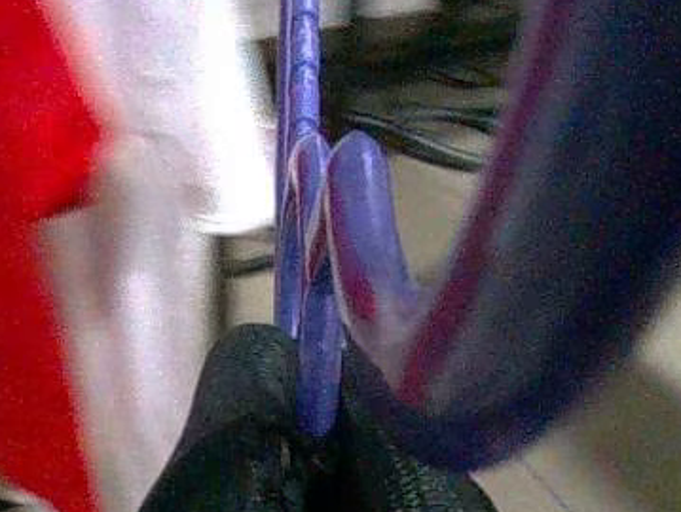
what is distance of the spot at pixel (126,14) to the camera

43.1 centimeters

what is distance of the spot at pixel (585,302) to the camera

6.7 centimeters

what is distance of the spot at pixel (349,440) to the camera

7.2 centimeters

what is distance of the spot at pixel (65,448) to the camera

56.3 centimeters

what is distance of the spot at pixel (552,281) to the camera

6.7 centimeters

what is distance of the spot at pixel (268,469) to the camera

6.5 centimeters

